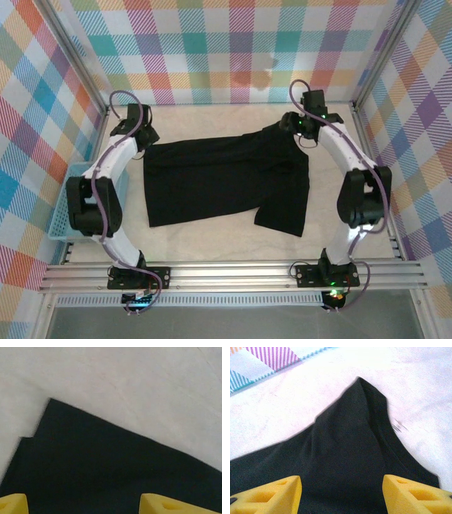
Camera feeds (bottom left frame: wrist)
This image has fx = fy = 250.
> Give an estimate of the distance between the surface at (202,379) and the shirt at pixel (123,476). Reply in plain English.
The distance separating the surface at (202,379) and the shirt at pixel (123,476) is roughly 5.5 inches.
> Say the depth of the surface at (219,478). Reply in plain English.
Along the camera's viewing axis, the surface at (219,478) is 10.7 inches out.
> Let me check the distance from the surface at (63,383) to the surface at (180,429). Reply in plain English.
The straight-line distance between the surface at (63,383) and the surface at (180,429) is 5.1 inches.
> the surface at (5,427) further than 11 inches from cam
No.
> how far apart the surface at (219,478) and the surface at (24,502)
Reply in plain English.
The estimated distance from the surface at (24,502) to the surface at (219,478) is 9.2 inches.
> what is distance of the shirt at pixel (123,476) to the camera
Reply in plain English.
The photo places the shirt at pixel (123,476) at a depth of 9.5 inches.
